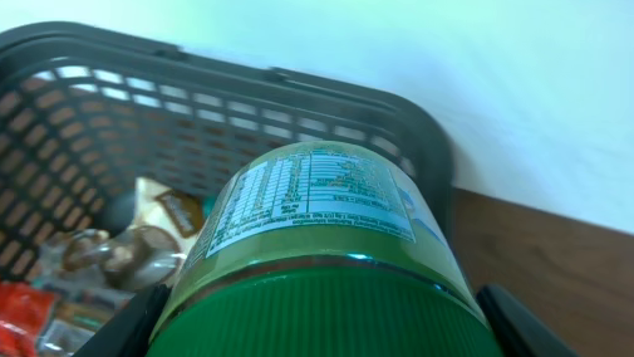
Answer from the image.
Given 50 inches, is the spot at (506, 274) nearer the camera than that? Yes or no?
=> Yes.
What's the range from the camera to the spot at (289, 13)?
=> The estimated depth of the spot at (289, 13) from the camera is 19.0 inches.
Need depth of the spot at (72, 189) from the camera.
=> The depth of the spot at (72, 189) is 19.7 inches.
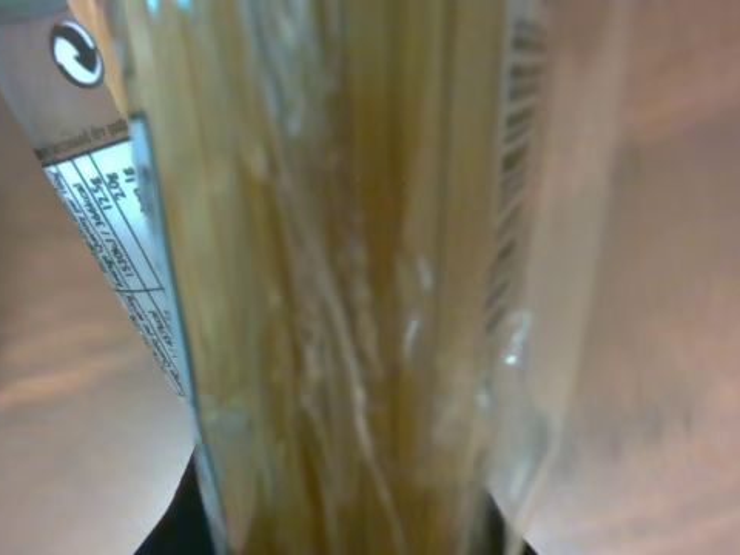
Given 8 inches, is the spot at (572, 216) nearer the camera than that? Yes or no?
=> No.
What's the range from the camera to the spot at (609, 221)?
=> The estimated depth of the spot at (609, 221) from the camera is 13.5 inches.
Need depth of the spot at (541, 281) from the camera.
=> The depth of the spot at (541, 281) is 13.5 inches.
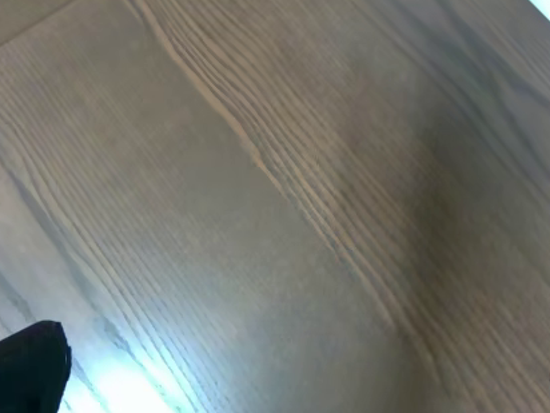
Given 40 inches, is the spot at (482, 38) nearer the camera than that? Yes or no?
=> Yes.
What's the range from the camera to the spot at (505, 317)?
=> The estimated depth of the spot at (505, 317) from the camera is 16.0 inches.
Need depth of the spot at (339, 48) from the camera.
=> The depth of the spot at (339, 48) is 17.7 inches.
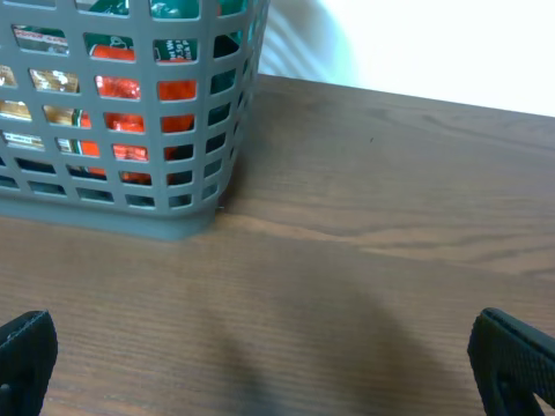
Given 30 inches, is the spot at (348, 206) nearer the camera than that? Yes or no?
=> Yes.
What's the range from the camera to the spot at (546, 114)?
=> The estimated depth of the spot at (546, 114) from the camera is 23.4 inches.
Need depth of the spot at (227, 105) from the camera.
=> The depth of the spot at (227, 105) is 10.1 inches.
